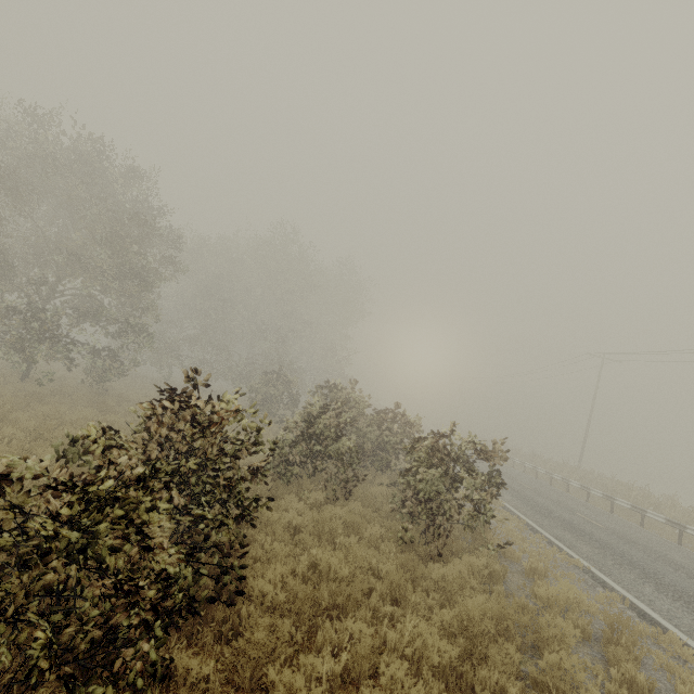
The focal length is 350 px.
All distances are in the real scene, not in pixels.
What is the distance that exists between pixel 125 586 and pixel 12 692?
1.41 meters

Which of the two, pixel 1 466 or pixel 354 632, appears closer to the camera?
pixel 354 632

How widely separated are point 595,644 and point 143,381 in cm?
3101

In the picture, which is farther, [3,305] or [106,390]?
[106,390]

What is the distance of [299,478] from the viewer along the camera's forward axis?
10719mm

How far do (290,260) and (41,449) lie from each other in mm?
27687

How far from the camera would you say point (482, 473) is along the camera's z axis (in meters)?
8.78

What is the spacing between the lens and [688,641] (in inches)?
248

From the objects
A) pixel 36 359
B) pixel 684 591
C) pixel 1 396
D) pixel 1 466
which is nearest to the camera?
pixel 1 466

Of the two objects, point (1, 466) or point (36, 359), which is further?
point (36, 359)

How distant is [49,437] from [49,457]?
5.91m

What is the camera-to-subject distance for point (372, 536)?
24.4 feet

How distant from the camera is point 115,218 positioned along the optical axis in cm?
1562

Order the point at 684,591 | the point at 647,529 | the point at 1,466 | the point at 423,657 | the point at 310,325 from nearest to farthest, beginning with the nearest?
the point at 423,657 < the point at 1,466 < the point at 684,591 < the point at 647,529 < the point at 310,325

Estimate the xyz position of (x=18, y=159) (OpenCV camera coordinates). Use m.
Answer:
(-13.41, -7.65, 14.19)

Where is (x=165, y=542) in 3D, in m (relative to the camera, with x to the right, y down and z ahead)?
(-1.71, 1.84, 3.27)

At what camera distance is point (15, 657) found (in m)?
3.23

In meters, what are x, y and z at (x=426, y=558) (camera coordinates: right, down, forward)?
(1.69, 4.49, 7.34)

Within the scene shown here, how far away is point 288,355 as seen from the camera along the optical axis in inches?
1308

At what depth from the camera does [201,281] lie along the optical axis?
3048cm

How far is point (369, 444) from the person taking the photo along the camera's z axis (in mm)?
12805

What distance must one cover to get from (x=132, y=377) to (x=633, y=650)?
32.5 m
